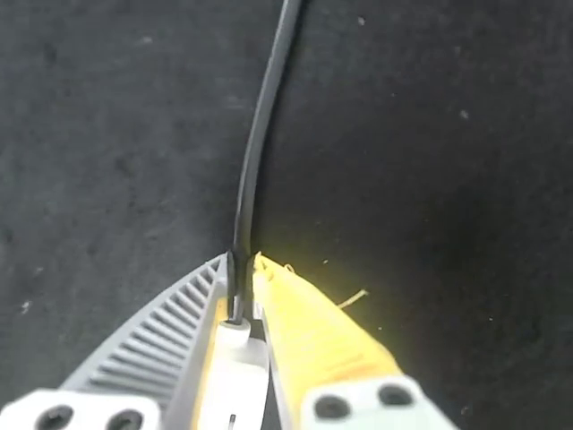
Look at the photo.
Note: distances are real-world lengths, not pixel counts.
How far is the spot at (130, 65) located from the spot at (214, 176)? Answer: That's roughly 3.5 cm.
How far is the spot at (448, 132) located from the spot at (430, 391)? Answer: That's roughly 9.0 cm.
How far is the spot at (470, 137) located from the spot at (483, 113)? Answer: That's roughly 0.7 cm.
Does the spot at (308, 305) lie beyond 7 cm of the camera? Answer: Yes.
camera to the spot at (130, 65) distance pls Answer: 10.3 cm or so.
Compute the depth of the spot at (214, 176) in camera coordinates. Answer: The camera is 11.3 cm from the spot at (214, 176).
